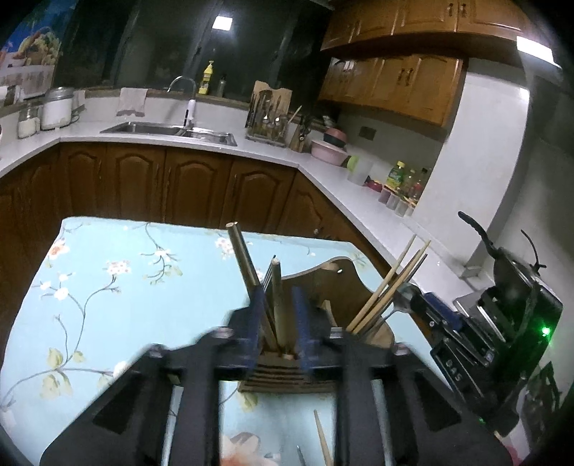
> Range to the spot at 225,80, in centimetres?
That's 133.4 cm.
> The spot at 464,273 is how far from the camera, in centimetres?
Approximately 57.4 cm.
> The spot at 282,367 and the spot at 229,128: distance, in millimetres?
About 1606 mm, straight-line.
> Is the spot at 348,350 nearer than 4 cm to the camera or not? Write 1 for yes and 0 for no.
0
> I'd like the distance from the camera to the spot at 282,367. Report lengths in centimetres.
About 18.5 cm.
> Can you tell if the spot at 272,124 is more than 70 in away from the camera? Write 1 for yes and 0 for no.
0
